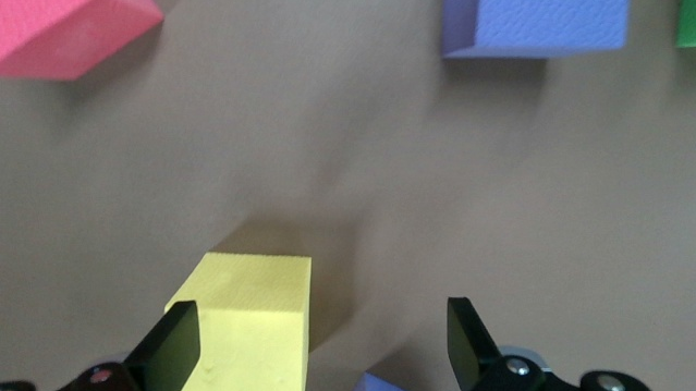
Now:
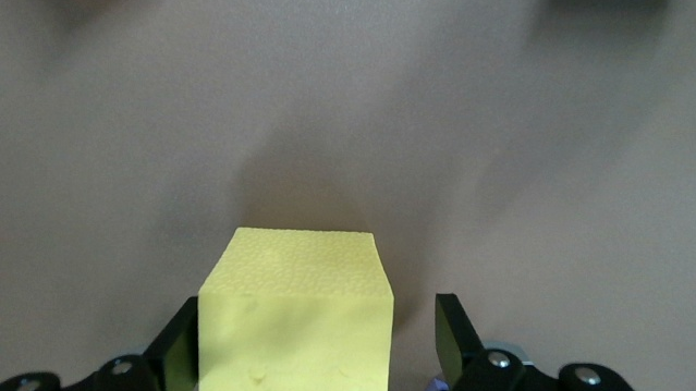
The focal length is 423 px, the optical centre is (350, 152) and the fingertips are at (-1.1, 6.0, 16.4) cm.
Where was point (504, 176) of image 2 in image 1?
[418, 208]
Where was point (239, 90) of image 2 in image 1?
[204, 149]
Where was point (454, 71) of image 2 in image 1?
[373, 130]
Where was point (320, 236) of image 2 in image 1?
[268, 261]
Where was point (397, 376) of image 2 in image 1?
[333, 369]
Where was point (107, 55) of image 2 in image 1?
[104, 123]
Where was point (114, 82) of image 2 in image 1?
[110, 143]
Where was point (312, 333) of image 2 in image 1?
[246, 337]
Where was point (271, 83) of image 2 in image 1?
[230, 143]
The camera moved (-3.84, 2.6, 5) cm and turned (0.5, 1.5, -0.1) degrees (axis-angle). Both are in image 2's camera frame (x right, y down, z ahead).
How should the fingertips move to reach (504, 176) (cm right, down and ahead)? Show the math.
Match in image 1: (418, 208)
Lens distortion: small
Without the rotation = (418, 208) rotated by (-0.5, -1.5, 0.1) degrees = (407, 212)
Disparity in x = 407 - 504 = -97 px
Pixels from centre = 407 - 350 = 57 px
Depth = (focal length * move right - pixels from centre * move ahead) / disparity = (423 * (-3.84) - 57 * 5) / (-97) = (-1624.32 - 285) / (-97) = -1909.32 / (-97) = 19.7 cm
Right of the camera = (x - centre x) * depth / focal length = (504 - 350) * 19.7 / 423 = 7.2 cm
Down from the camera = (y - centre y) * depth / focal length = (176 - 152) * 19.7 / 423 = 1.1 cm
Offset = (right, down, depth) - fingertips = (7.2, 1.1, 19.7) - (-1.1, 6.0, 16.4) = (8.3, -4.9, 3.3) cm
Would closing now pinch that exact spot? no
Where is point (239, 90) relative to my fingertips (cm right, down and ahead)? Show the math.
Match in image 1: (204, 149)
Lens distortion: small
Without the rotation = (204, 149) rotated by (-0.5, -1.5, 0.1) degrees = (191, 152)
Disparity in y = 152 - 90 = 62 px
Pixels from centre = 152 - 152 = 0 px
Depth = (focal length * move down - pixels from centre * move ahead) / disparity = (423 * 2.6 - 0 * 5) / 62 = (1099.8 - 0) / 62 = 1099.8 / 62 = 17.7 cm
Right of the camera = (x - centre x) * depth / focal length = (239 - 350) * 17.7 / 423 = -4.6 cm
Down from the camera = (y - centre y) * depth / focal length = (90 - 152) * 17.7 / 423 = -2.6 cm
Offset = (right, down, depth) - fingertips = (-4.6, -2.6, 17.7) - (-1.1, 6.0, 16.4) = (-3.5, -8.6, 1.3) cm
Would closing now pinch that exact spot? no
